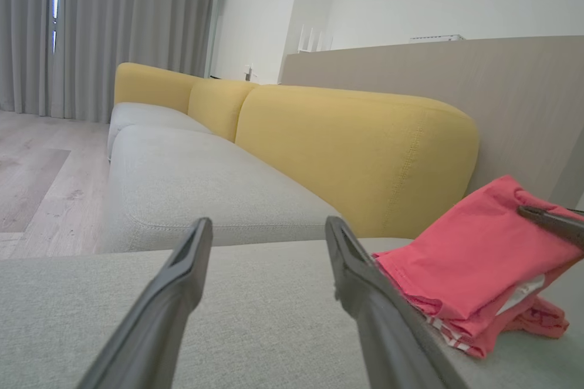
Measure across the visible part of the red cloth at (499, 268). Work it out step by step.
True size ≈ 18.6 cm
Edge pixels: (458, 203), (540, 334)
Size in pixels = √((540 - 458)² + (334 - 203)²) = 155 px
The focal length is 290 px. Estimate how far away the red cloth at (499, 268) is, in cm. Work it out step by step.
Depth = focal length · true size / size in pixels = 290 · 18.6 / 155 = 34.8 cm
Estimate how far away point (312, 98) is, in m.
1.040
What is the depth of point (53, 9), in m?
2.594
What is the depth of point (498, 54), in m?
0.776
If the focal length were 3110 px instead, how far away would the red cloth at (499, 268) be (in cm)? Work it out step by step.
Depth = focal length · true size / size in pixels = 3110 · 18.6 / 155 = 373.2 cm
